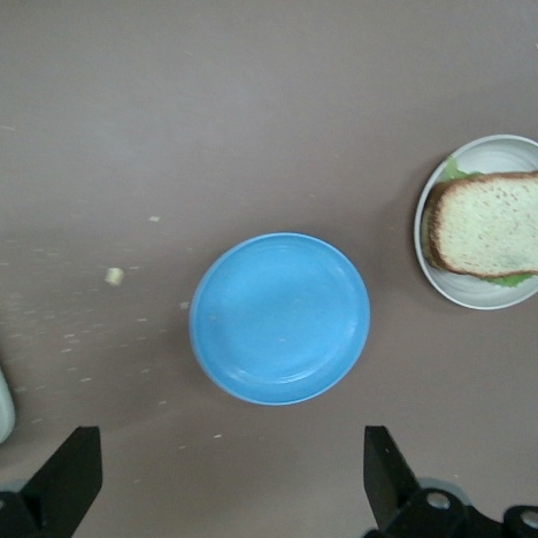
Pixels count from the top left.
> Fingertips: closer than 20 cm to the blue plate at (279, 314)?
nope
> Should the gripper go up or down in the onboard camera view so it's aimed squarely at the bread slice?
Move up in the image.
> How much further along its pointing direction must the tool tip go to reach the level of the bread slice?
Looks like 31.5 cm.
